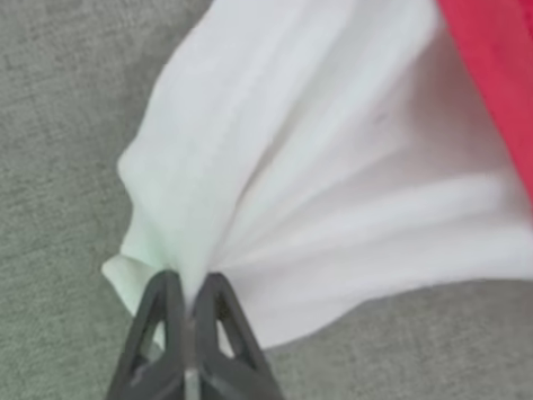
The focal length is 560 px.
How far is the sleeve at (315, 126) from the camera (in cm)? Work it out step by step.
True size ≈ 7.3 cm
Opposite edges: (132, 214), (460, 58)
Apparent size = √((460 − 132)² + (214 − 58)²) = 363 px
Distance from the camera = focal length × true size / apparent size = 560 × 7.3 / 363 = 11.3 cm
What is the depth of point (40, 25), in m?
0.112
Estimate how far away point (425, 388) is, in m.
0.135
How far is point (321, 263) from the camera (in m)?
0.113
